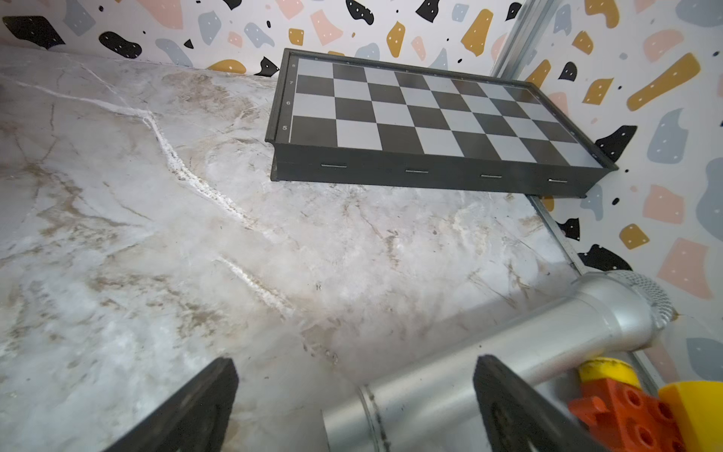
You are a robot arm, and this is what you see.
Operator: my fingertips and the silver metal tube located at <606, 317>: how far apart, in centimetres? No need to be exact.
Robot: 16 cm
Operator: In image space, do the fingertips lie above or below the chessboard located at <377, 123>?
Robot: below
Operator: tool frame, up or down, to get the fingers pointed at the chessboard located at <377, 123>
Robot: up
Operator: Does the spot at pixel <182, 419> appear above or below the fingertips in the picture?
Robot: below
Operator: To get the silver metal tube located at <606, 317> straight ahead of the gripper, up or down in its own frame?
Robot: down
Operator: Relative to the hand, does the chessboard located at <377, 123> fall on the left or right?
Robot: right
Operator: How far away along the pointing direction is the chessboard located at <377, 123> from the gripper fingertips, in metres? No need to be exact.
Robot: 0.20 m
